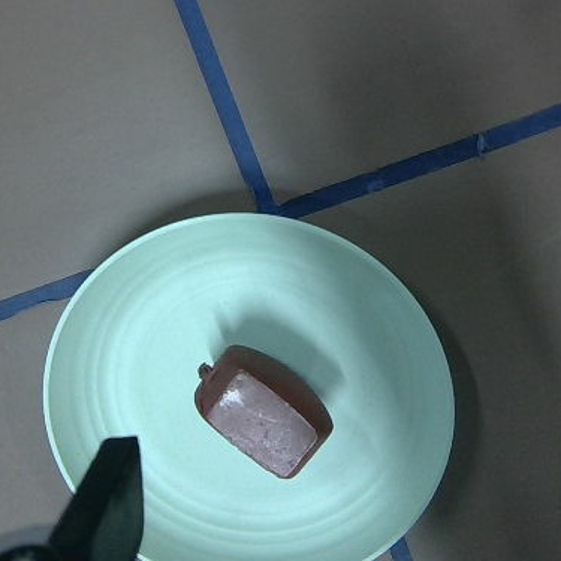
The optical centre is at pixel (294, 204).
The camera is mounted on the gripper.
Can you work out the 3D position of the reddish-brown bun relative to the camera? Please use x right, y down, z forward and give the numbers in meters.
[-0.014, 0.093, 0.310]
